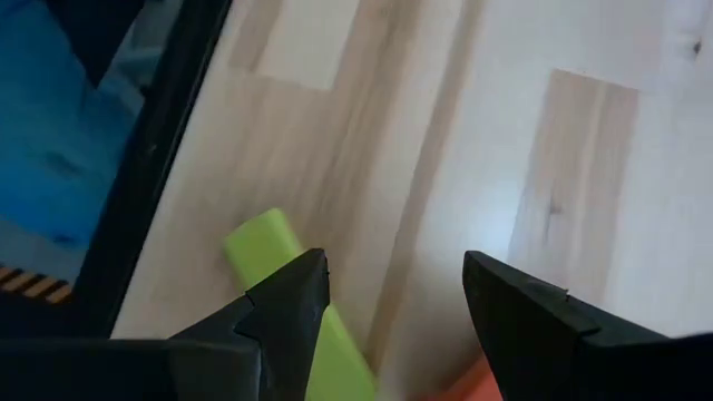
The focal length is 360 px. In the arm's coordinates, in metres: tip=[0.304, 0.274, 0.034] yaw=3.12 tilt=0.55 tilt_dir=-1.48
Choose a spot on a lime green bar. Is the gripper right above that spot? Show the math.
Lime green bar: pixel (263, 245)
Going straight down, the gripper lands at: (395, 265)
Error right in the image ≈ -0.047 m
Error up in the image ≈ 0.006 m
Image right, in the arm's axes = (cos(yaw), sin(yaw)) = (cos(3.12), sin(3.12)) = (-1.000, 0.022)
Image up, in the arm's axes = (-sin(yaw), cos(yaw)) = (-0.022, -1.000)
Move = error right × image right + error up × image up = -0.047 × (-1.000, 0.022) + 0.006 × (-0.022, -1.000) = (0.047, -0.007) m
Goal = tip + move = (0.304, 0.274) + (0.047, -0.007) = (0.351, 0.267) m
Length of the move = √(0.047² + (-0.007)²) = 0.048 m
Lined up (within 0.02 m)? 0.048 ≥ 0.02, so no
